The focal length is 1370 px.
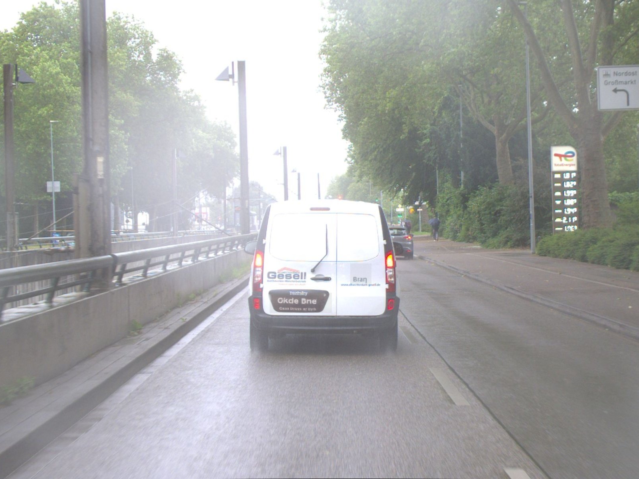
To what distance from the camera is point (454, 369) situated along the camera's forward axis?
14685 mm

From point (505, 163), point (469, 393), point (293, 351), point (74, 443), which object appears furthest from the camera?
point (505, 163)

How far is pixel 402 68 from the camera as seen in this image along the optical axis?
74.1 metres

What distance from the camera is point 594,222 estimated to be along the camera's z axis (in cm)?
4916

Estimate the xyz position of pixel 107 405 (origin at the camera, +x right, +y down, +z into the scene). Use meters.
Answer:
(-1.76, 1.37, 11.41)

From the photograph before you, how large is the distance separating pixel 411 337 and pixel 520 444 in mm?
8916

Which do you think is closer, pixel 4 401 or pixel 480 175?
pixel 4 401

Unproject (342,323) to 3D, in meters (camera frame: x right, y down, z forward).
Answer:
(0.25, 0.91, 14.96)

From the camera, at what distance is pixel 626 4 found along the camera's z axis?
47340 mm

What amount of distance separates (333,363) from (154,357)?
1.99 meters

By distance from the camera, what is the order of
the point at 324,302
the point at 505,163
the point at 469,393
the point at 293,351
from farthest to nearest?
1. the point at 505,163
2. the point at 293,351
3. the point at 324,302
4. the point at 469,393

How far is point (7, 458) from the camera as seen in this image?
8053 millimetres

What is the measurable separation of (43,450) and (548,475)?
3.23m

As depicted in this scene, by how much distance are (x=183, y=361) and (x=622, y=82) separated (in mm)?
24349

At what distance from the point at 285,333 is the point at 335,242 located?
1132 millimetres

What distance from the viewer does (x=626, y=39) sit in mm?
48202

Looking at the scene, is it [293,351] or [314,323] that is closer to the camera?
[314,323]

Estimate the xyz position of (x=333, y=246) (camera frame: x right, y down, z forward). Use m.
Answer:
(0.15, 0.08, 15.04)

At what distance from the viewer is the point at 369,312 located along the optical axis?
15.0m

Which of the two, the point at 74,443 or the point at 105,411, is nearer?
the point at 74,443

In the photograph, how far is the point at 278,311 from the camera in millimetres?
15052

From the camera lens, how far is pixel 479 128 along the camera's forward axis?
76.7 meters

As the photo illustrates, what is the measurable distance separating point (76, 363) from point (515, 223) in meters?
58.6
